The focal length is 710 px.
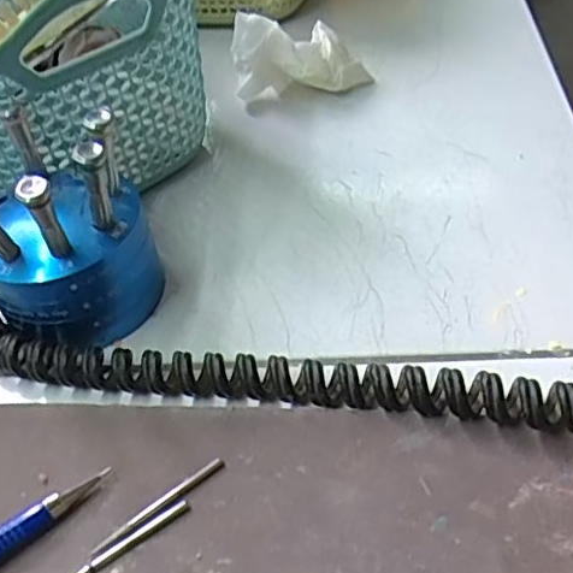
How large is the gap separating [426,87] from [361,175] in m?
0.075

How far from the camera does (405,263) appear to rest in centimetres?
26.1

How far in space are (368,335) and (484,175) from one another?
3.86 inches

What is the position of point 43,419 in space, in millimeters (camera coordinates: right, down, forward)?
(-76, 42, 220)

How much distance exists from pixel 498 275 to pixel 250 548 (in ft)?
0.428

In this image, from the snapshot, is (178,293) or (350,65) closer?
(178,293)

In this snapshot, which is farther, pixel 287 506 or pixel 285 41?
pixel 285 41

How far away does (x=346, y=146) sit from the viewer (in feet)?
1.038

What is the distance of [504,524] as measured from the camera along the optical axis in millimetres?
184

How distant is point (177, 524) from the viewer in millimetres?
194

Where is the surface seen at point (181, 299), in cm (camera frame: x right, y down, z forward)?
(-3.9, 0.5, 26.0)

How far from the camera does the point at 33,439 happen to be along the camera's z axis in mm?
217

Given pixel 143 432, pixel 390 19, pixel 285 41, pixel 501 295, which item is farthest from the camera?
pixel 390 19

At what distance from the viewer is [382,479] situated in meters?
0.197

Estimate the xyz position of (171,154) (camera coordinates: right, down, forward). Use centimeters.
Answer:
(-4.8, -5.5, 29.9)

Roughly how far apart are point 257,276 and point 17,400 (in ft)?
0.306

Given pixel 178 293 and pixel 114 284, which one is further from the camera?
pixel 178 293

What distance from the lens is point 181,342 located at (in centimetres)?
24.7

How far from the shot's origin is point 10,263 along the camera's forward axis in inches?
8.88

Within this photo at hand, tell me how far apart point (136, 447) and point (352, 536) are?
0.070m

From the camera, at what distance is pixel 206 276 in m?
0.268

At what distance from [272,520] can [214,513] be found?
0.054 ft

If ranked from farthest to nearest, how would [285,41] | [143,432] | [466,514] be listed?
[285,41], [143,432], [466,514]
